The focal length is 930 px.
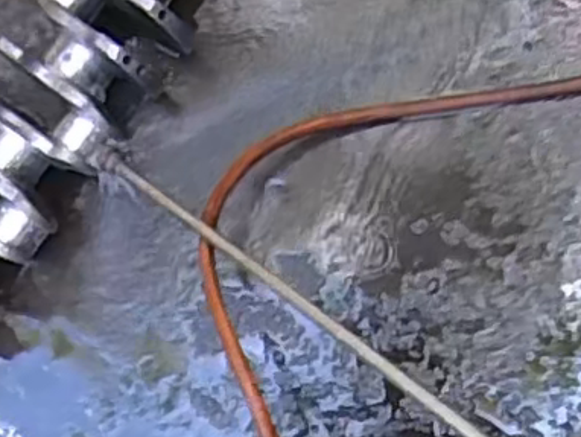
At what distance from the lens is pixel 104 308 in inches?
35.88

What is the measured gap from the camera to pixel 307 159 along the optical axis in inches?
36.45

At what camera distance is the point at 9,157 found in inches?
34.08

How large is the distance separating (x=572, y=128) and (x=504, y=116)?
0.065m

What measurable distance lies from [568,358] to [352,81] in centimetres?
33.5

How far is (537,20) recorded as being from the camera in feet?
2.977

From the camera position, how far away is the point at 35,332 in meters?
0.920

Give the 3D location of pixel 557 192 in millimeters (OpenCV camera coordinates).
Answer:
(255, -25, 898)

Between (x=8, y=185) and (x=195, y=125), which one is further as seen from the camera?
(x=195, y=125)

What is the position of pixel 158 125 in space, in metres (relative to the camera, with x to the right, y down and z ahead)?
(-0.134, -0.094, 0.939)

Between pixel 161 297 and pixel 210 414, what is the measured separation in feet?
0.406

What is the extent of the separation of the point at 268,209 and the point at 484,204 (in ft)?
0.689

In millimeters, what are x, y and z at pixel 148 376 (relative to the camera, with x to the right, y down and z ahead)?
(-140, 156, 909)

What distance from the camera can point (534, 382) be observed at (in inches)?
34.70

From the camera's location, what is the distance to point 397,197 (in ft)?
2.994

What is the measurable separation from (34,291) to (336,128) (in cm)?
36.6

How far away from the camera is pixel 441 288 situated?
901 millimetres

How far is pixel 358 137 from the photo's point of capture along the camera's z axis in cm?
91.1

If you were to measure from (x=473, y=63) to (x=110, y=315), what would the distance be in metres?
0.433
